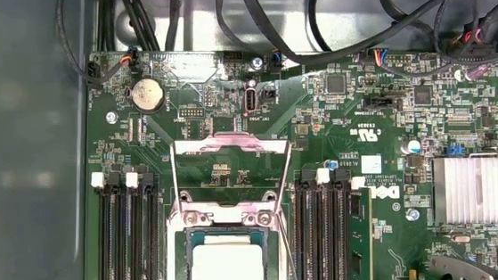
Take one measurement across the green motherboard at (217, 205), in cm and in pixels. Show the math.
Real size: about 22.7 cm
Endpoints: (87, 203), (434, 210)
Size in the image = sqrt((434 - 87)^2 + (210 - 203)^2) = 347 px
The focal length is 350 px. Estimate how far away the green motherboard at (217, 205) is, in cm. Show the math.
Depth = focal length * real size / size in the image = 350 * 22.7 / 347 = 22.9 cm
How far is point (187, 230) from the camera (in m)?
0.223
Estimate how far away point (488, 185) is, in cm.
22.4
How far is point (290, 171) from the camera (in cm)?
23.0
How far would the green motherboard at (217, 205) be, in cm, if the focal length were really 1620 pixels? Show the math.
Depth = focal length * real size / size in the image = 1620 * 22.7 / 347 = 106.0 cm
